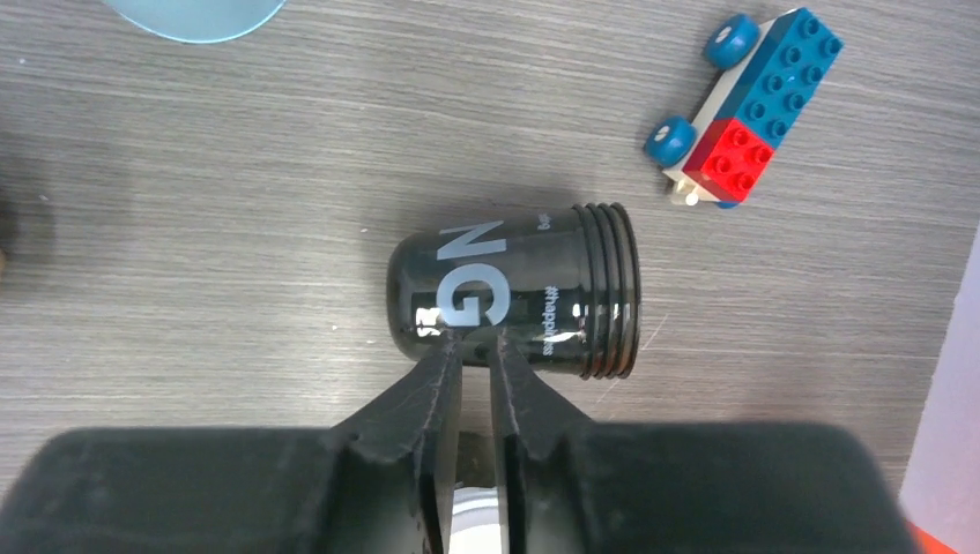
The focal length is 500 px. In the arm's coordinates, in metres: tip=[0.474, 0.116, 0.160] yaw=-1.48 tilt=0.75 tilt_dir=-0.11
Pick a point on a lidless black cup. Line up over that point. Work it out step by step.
Lidless black cup: at (532, 276)
Where the gripper would land: (446, 301)
Gap right in the picture ≈ 0.035 m
Gap up in the picture ≈ 0.011 m
Picture right, in the arm's axes = (cos(yaw), sin(yaw)) = (cos(-1.48), sin(-1.48)) = (0.091, -0.996)
Picture up, in the arm's axes = (-sin(yaw), cos(yaw)) = (0.996, 0.091)
Move = gap right * picture right + gap up * picture up = 0.035 * (0.091, -0.996) + 0.011 * (0.996, 0.091) = (0.014, -0.034) m
New position = tip + move = (0.474, 0.116) + (0.014, -0.034) = (0.488, 0.082) m
Distance to move = sqrt(0.014^2 + (-0.034)^2) = 0.037 m
Lined up before the move (within 0.02 m)? 0.037 >= 0.02, so no
